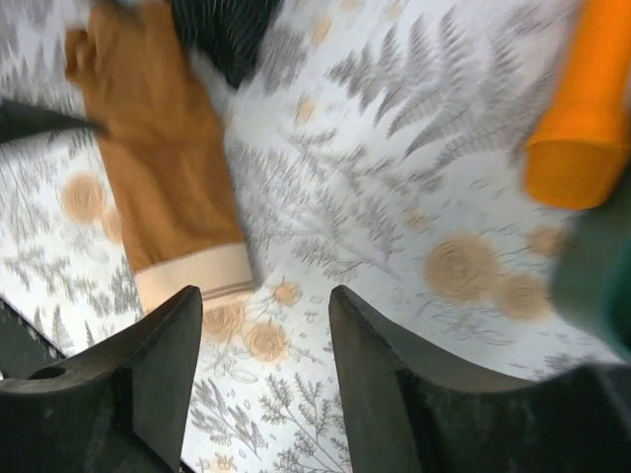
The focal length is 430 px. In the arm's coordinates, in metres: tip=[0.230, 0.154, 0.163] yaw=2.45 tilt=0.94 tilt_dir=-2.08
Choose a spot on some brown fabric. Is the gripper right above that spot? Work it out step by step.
Brown fabric: at (145, 98)
Where the gripper would land: (320, 277)
Offset right in the image ≈ -0.119 m
Offset up in the image ≈ 0.128 m
Image right, in the arm's axes = (cos(yaw), sin(yaw)) = (cos(2.45), sin(2.45)) = (-0.770, 0.638)
Image up, in the arm's axes = (-sin(yaw), cos(yaw)) = (-0.638, -0.770)
Move = offset right × image right + offset up × image up = -0.119 × (-0.770, 0.638) + 0.128 × (-0.638, -0.770) = (0.010, -0.174) m
Target = tip + move = (0.230, 0.154) + (0.010, -0.174) = (0.240, -0.020) m
Length of the move = √(0.010² + (-0.174)²) = 0.174 m
Lined up (within 0.02 m)? 0.174 ≥ 0.02, so no
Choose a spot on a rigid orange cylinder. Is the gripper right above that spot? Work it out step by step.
Rigid orange cylinder: at (581, 140)
Where the gripper would land: (320, 277)
Offset right in the image ≈ 0.146 m
Offset up in the image ≈ 0.075 m
Image right, in the arm's axes = (cos(yaw), sin(yaw)) = (cos(2.45), sin(2.45)) = (-0.770, 0.638)
Image up, in the arm's axes = (-sin(yaw), cos(yaw)) = (-0.638, -0.770)
Move = offset right × image right + offset up × image up = 0.146 × (-0.770, 0.638) + 0.075 × (-0.638, -0.770) = (-0.160, 0.035) m
Target = tip + move = (0.230, 0.154) + (-0.160, 0.035) = (0.070, 0.189) m
Length of the move = √((-0.160)² + 0.035²) = 0.164 m
Lined up (within 0.02 m)? 0.164 ≥ 0.02, so no
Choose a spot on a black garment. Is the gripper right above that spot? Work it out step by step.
Black garment: at (221, 25)
Where the gripper would land: (320, 277)
Offset right in the image ≈ -0.064 m
Offset up in the image ≈ 0.178 m
Image right, in the arm's axes = (cos(yaw), sin(yaw)) = (cos(2.45), sin(2.45)) = (-0.770, 0.638)
Image up, in the arm's axes = (-sin(yaw), cos(yaw)) = (-0.638, -0.770)
Move = offset right × image right + offset up × image up = -0.064 × (-0.770, 0.638) + 0.178 × (-0.638, -0.770) = (-0.064, -0.178) m
Target = tip + move = (0.230, 0.154) + (-0.064, -0.178) = (0.166, -0.024) m
Length of the move = √((-0.064)² + (-0.178)²) = 0.189 m
Lined up (within 0.02 m)? 0.189 ≥ 0.02, so no
